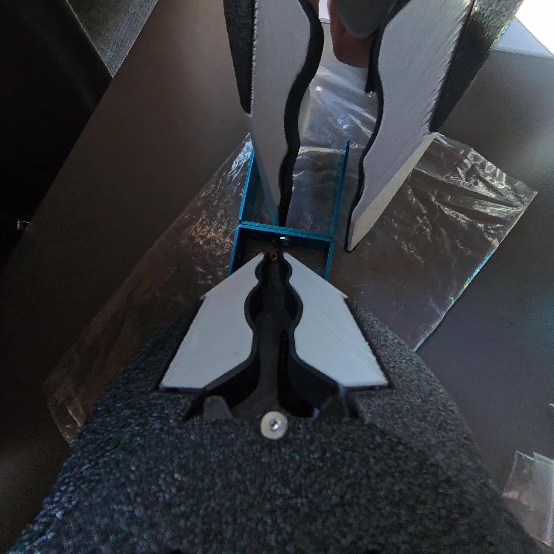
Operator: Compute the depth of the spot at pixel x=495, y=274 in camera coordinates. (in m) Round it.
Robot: Maybe 0.15 meters.
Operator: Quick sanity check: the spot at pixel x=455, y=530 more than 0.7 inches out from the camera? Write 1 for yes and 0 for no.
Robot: 1
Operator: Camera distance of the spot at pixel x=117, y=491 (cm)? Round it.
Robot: Depth: 4 centimeters.
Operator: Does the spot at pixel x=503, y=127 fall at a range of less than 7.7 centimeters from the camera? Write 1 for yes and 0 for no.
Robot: 0
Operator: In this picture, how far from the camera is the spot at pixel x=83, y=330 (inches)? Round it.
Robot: Close to 6 inches.
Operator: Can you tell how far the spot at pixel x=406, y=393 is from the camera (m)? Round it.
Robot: I'd say 0.06 meters.
